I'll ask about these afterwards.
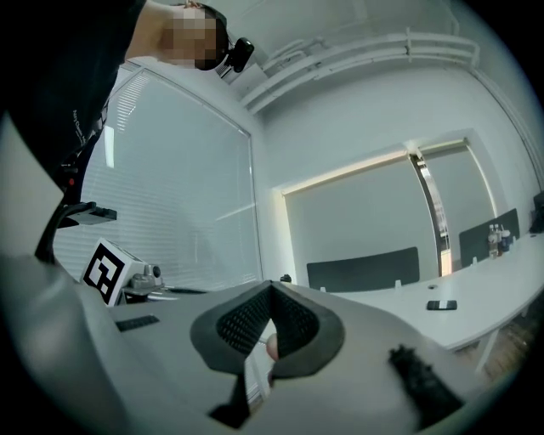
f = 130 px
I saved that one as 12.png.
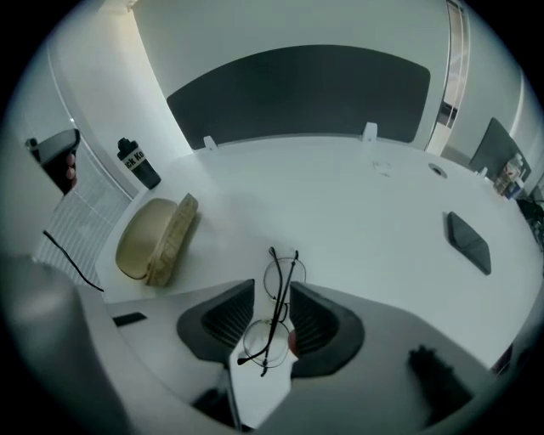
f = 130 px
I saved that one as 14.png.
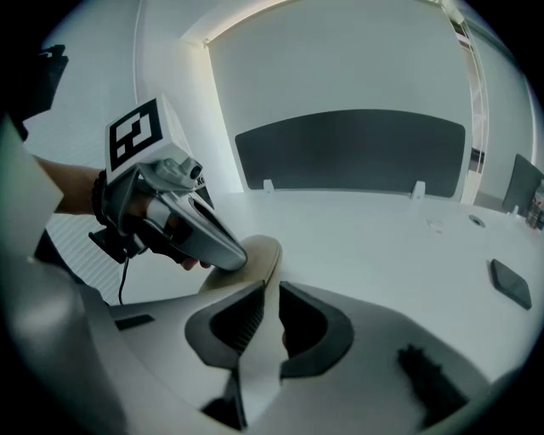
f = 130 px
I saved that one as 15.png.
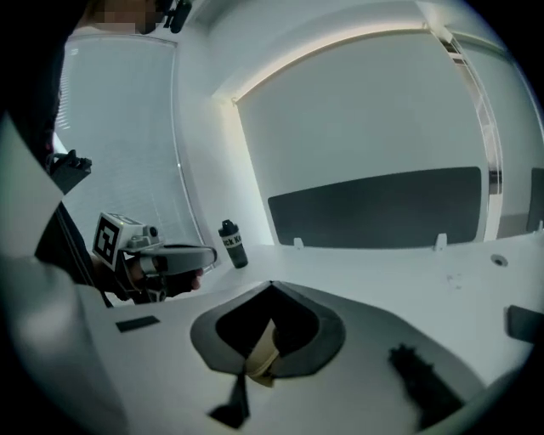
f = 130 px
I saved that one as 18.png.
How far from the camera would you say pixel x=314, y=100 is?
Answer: around 45.1 cm
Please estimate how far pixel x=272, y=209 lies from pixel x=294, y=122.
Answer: around 44.3 cm
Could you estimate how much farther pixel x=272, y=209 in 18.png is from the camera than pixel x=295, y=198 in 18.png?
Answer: around 8.4 cm
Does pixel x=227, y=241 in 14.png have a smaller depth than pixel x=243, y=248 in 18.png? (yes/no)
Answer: yes
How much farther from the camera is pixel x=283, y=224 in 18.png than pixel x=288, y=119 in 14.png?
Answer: 24.7 cm
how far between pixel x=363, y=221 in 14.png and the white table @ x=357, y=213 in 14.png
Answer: around 1.7 cm
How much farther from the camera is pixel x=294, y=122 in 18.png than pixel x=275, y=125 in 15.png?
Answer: 17.6 cm
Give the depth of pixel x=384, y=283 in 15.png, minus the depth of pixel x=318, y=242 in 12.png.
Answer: -95.8 cm
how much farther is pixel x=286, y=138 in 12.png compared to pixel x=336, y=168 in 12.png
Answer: around 29.9 cm
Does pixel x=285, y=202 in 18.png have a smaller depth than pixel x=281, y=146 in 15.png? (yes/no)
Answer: no
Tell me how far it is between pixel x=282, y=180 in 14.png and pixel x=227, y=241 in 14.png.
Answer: around 14.8 cm
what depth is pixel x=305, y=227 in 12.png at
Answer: around 118.4 cm
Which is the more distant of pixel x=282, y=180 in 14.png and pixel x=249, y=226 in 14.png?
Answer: pixel x=282, y=180 in 14.png
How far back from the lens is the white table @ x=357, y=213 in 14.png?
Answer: around 16.7 cm
